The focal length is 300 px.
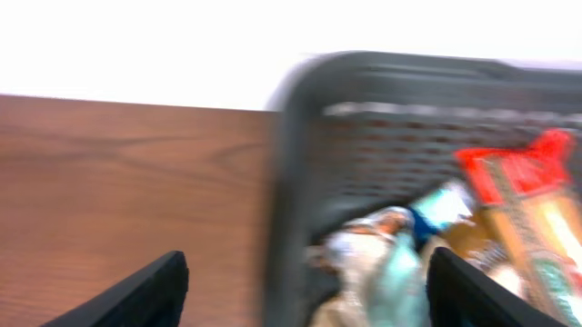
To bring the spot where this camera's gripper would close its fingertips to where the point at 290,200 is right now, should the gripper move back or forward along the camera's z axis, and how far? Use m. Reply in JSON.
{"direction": "forward", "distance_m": 0.117}

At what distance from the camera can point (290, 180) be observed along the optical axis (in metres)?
0.21

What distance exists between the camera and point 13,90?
0.54 metres

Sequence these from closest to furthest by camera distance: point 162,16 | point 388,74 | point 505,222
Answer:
1. point 388,74
2. point 505,222
3. point 162,16

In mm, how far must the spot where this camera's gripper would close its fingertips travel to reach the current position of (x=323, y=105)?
171

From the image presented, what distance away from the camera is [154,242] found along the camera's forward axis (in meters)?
0.44

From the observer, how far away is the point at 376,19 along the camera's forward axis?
36.0 centimetres

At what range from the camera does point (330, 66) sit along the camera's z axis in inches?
8.92

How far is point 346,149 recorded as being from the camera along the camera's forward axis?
1.030ft

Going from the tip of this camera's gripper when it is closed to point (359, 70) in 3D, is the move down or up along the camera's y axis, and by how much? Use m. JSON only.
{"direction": "up", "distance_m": 0.105}

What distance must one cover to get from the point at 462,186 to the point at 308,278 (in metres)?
0.22

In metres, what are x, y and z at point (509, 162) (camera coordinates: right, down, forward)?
(0.222, -0.002, 0.301)

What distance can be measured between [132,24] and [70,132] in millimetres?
251

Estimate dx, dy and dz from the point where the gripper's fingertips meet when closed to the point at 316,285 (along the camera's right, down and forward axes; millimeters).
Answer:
(30, 125, 288)

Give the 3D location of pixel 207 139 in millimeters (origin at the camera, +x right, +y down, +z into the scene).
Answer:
(-150, -42, 513)

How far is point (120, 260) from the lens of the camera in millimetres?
423

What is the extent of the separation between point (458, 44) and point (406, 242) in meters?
0.27

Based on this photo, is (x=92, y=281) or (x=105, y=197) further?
(x=105, y=197)

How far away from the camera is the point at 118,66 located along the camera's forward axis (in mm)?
465

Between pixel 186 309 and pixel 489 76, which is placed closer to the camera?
pixel 489 76

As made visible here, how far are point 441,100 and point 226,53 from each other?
0.30 meters

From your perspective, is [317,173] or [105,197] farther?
[105,197]

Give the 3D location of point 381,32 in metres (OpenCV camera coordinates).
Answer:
(0.112, -0.168, 0.375)

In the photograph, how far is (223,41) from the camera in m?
0.41

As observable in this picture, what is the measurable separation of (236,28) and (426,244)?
36.8cm

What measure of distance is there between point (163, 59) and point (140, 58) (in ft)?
0.12

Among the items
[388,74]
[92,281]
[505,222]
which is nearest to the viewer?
[388,74]
